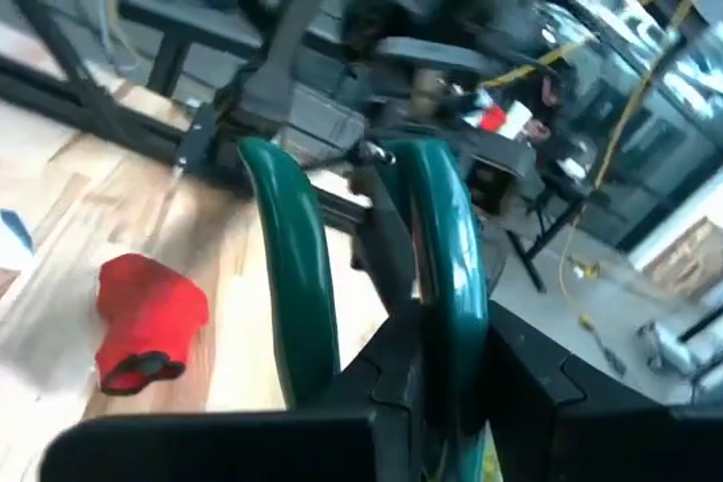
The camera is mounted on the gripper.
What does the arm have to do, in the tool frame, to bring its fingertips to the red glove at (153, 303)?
Left: 0.232 m / down: 0.121 m / forward: 0.226 m

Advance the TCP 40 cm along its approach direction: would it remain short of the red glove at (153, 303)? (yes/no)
No

